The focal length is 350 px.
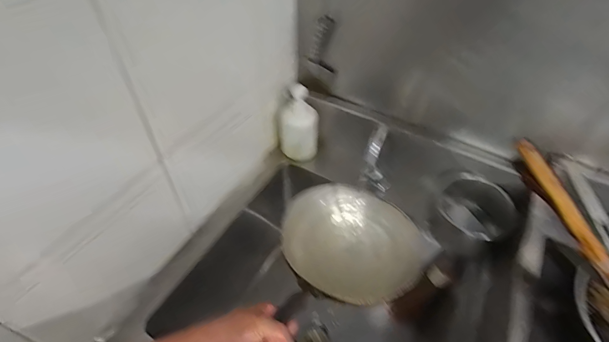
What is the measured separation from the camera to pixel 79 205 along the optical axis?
1.622 feet

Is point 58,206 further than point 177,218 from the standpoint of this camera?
No

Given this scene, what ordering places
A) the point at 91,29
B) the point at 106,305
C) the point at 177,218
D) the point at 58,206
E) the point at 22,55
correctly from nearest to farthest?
the point at 22,55 → the point at 91,29 → the point at 58,206 → the point at 106,305 → the point at 177,218

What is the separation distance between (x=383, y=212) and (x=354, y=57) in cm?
36.9

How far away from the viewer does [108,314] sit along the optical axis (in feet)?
2.038

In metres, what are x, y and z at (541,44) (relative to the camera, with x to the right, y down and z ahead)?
(0.484, -0.258, 0.706)

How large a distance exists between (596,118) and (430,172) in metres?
0.311

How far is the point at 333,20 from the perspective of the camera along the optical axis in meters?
0.743

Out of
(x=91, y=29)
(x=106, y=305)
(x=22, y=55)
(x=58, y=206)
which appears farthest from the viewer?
(x=106, y=305)

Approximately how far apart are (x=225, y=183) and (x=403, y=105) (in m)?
0.480

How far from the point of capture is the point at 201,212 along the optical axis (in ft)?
2.459

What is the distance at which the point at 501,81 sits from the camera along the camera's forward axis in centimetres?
77.2

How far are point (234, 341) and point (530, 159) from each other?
62.9 cm

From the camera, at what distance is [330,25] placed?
74.9 cm

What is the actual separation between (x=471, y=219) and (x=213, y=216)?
22.75 inches

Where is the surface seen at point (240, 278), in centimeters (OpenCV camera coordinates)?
(-22.9, 38.5, 123.8)

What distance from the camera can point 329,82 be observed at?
0.859m

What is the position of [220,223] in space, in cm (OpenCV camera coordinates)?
(-19.5, 12.1, 80.0)

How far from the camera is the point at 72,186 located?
0.479 meters

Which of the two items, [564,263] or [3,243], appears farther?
[564,263]

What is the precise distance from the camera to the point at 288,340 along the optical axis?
1.620ft

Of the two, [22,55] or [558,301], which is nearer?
[22,55]

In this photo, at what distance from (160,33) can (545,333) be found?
780 millimetres
